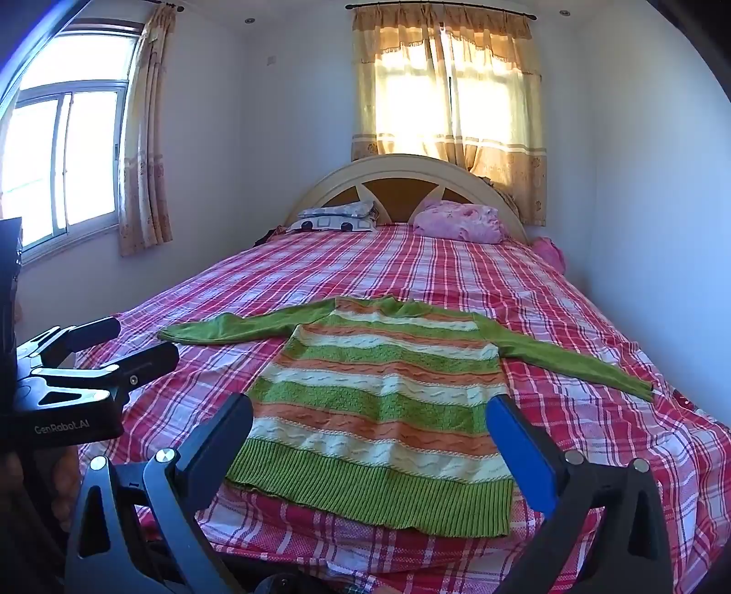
Range to pixel (x=180, y=225) (centimeters)? Just the number.
159
Which is nearer to the camera, would you say: pixel (x=218, y=99) or pixel (x=262, y=100)?
pixel (x=218, y=99)
i need the depth for pixel (x=346, y=126)
Give it in centimeters. Just the number.
184
What's the distance to pixel (x=185, y=212) from the camera position (centimeters)? Just the number.
161
What's the distance to pixel (x=226, y=100) from the camera position (centimeters)? Just the number.
168
